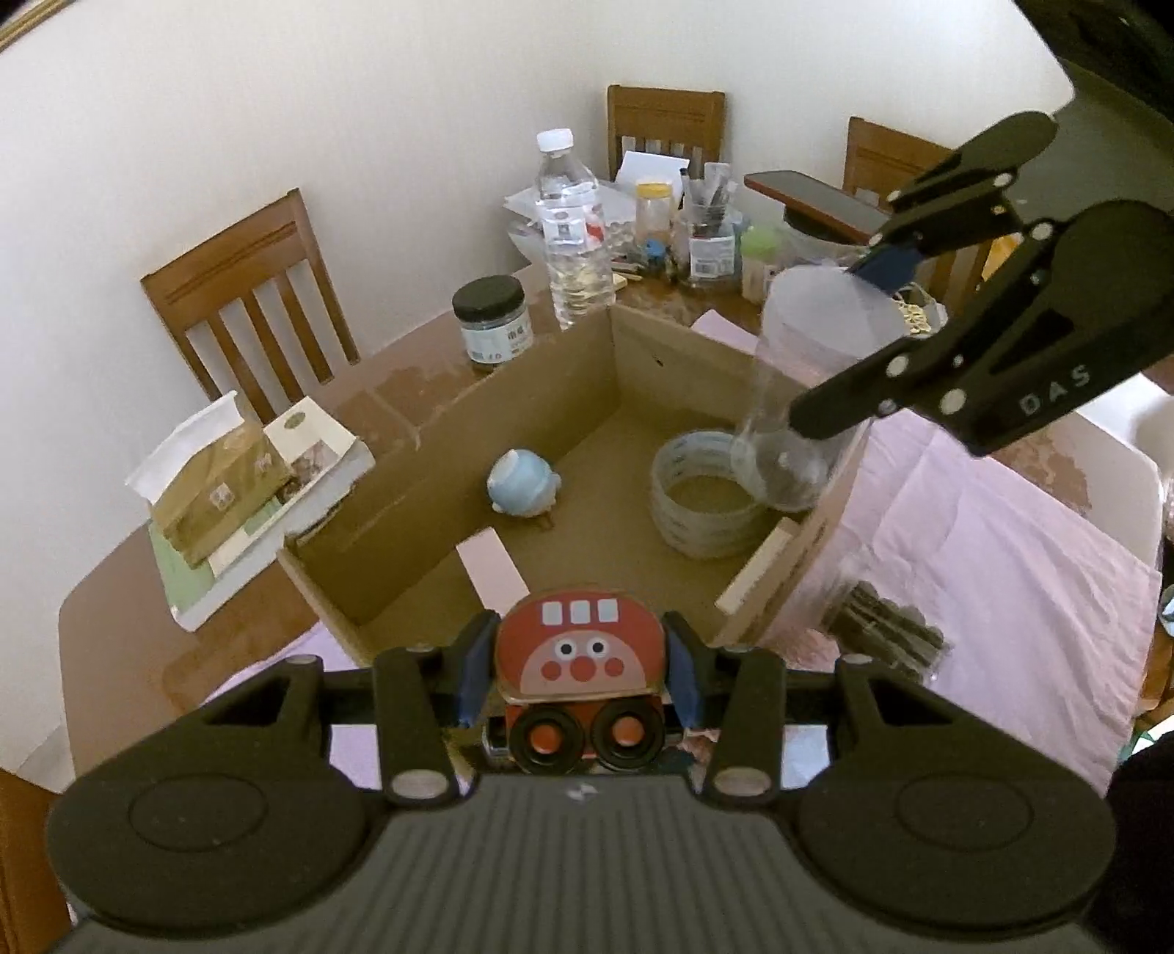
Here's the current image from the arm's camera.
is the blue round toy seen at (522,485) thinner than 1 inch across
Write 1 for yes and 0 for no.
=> 0
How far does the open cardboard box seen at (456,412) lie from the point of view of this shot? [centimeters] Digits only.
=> 34.4
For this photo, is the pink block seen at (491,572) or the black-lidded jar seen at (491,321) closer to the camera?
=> pink block
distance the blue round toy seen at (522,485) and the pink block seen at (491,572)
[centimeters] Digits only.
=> 6.7
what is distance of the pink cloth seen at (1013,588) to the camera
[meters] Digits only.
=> 0.299
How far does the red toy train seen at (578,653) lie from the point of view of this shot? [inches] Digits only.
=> 5.0
